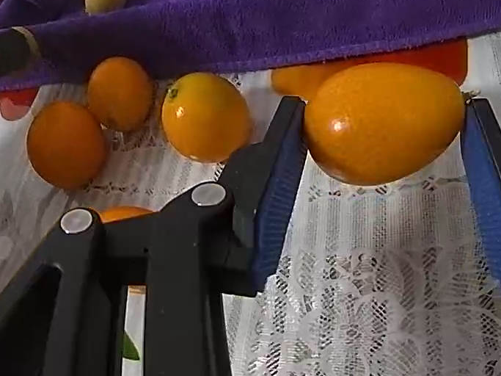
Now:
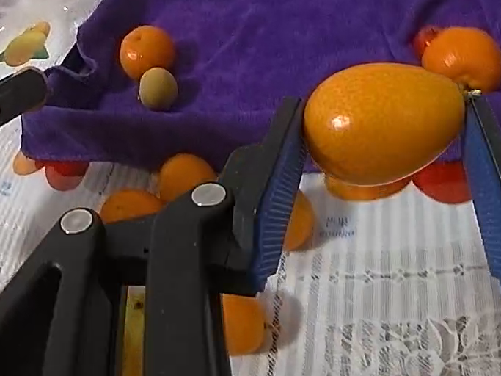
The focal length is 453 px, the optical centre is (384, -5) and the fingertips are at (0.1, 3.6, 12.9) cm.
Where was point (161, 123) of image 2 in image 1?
[97, 24]
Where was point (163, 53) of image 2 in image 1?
out of view
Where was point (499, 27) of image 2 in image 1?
out of view
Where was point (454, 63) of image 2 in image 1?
out of view
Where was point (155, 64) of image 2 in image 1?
out of view
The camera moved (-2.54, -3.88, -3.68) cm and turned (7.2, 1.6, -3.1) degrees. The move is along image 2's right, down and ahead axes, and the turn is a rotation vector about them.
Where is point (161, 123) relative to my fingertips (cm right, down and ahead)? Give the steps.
Match in image 1: (97, 24)
Lens distortion: too large to triangulate
Depth ≈ 21.2 cm
Right of the camera ≈ -11.8 cm
Down from the camera ≈ 6.7 cm
Offset = (right, down, depth) − fingertips = (-11.8, 6.7, 21.2) − (0.1, 3.6, 12.9) = (-11.9, 3.1, 8.3) cm
Is that point where the fingertips would close? no
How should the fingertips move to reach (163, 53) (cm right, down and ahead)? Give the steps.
Match in image 1: out of view, so can't triangulate
Depth ≈ 28.2 cm
Right of the camera ≈ -15.2 cm
Down from the camera ≈ 4.0 cm
Offset = (right, down, depth) − fingertips = (-15.2, 4.0, 28.2) − (0.1, 3.6, 12.9) = (-15.3, 0.4, 15.3) cm
Is that point where the fingertips would close? no
